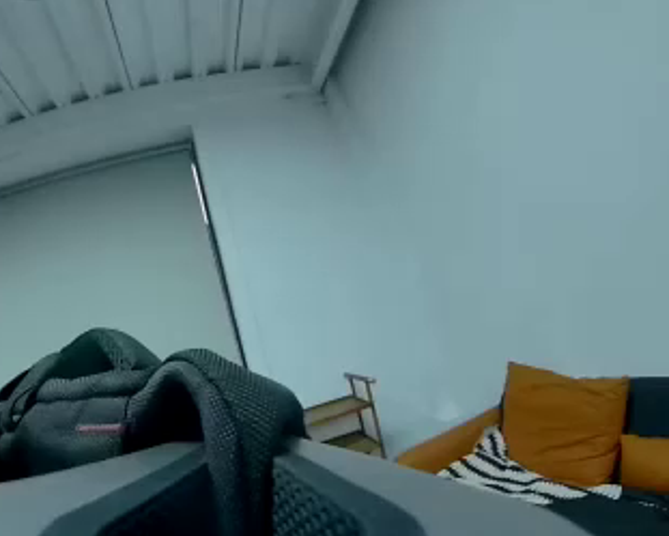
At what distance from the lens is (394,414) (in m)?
1.897

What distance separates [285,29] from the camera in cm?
175.9

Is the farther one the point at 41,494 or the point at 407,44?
the point at 407,44

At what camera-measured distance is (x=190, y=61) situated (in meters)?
1.695

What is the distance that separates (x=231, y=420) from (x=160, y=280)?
6.304ft

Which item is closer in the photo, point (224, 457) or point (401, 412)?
point (224, 457)

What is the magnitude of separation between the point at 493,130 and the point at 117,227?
202.0cm

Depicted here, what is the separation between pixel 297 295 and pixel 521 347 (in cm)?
112.7

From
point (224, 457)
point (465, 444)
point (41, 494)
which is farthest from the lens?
point (465, 444)

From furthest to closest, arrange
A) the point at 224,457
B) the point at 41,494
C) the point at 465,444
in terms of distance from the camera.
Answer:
the point at 465,444 → the point at 224,457 → the point at 41,494

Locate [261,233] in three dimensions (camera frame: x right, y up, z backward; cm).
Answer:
(-41.0, 20.0, -183.0)

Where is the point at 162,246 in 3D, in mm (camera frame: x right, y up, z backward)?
(-1021, 139, -1773)

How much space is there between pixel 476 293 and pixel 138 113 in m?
2.111

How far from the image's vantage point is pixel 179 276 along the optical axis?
177.6 cm

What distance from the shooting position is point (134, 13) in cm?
122.0

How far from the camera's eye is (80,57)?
50.15 inches

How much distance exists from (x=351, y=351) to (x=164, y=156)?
1.712 metres

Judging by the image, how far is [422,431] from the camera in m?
1.936

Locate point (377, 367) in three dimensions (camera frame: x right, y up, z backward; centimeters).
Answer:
(26.5, -57.5, -191.3)

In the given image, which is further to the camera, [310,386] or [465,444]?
[310,386]

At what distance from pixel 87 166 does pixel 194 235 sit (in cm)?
89.6

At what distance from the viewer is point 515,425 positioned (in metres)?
1.265

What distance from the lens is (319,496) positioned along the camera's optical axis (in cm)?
6.9
